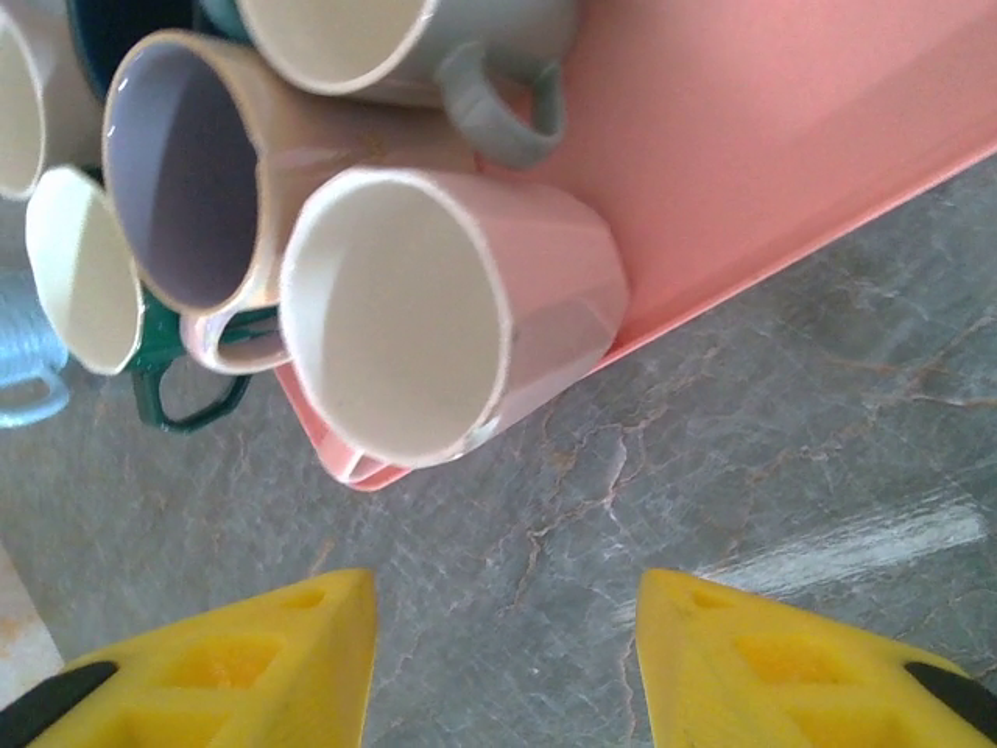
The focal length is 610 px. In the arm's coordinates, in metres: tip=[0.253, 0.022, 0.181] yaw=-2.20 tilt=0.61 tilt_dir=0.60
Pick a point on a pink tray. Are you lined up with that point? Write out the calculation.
Pink tray: pixel (742, 131)
Going straight down, the gripper lands at: (748, 366)
Offset right in the picture ≈ -0.009 m
Offset up in the picture ≈ 0.084 m
Picture right, in the arm's axes = (cos(yaw), sin(yaw)) = (cos(-2.20), sin(-2.20)) = (-0.589, -0.808)
Picture up, in the arm's axes = (-sin(yaw), cos(yaw)) = (0.808, -0.589)
Move = offset right · picture right + offset up · picture up = -0.009 · (-0.589, -0.808) + 0.084 · (0.808, -0.589) = (0.073, -0.042) m
New position = tip + move = (0.253, 0.022) + (0.073, -0.042) = (0.326, -0.020) m
Length of the move = √(0.073² + (-0.042)²) = 0.084 m
Lined up (within 0.02 m)? 0.084 ≥ 0.02, so no
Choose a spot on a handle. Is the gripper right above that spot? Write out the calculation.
Handle: pixel (500, 136)
Going straight down, the gripper lands at: (748, 366)
Offset right in the picture ≈ -0.052 m
Offset up in the picture ≈ 0.077 m
Picture right, in the arm's axes = (cos(yaw), sin(yaw)) = (cos(-2.20), sin(-2.20)) = (-0.589, -0.808)
Picture up, in the arm's axes = (-sin(yaw), cos(yaw)) = (0.808, -0.589)
Move = offset right · picture right + offset up · picture up = -0.052 · (-0.589, -0.808) + 0.077 · (0.808, -0.589) = (0.093, -0.003) m
New position = tip + move = (0.253, 0.022) + (0.093, -0.003) = (0.346, 0.019) m
Length of the move = √(0.093² + (-0.003)²) = 0.093 m
Lined up (within 0.02 m)? 0.093 ≥ 0.02, so no
